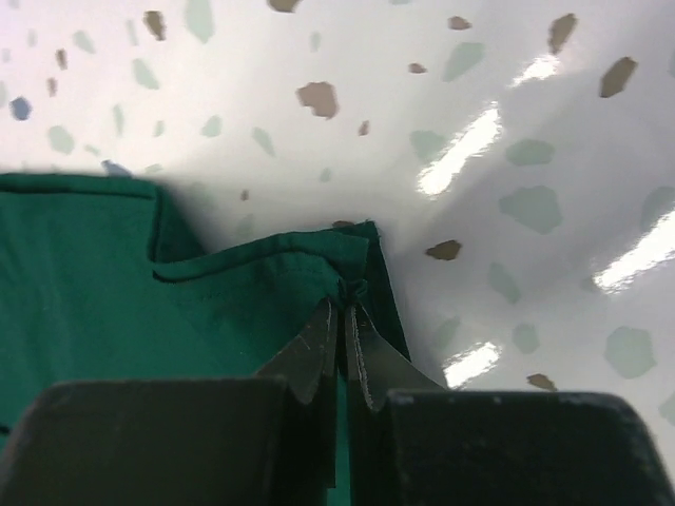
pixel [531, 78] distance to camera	0.124 meters
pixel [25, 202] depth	0.225 meters
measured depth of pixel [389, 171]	0.149 meters
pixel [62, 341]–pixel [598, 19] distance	0.303 meters
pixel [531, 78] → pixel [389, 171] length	0.053 meters
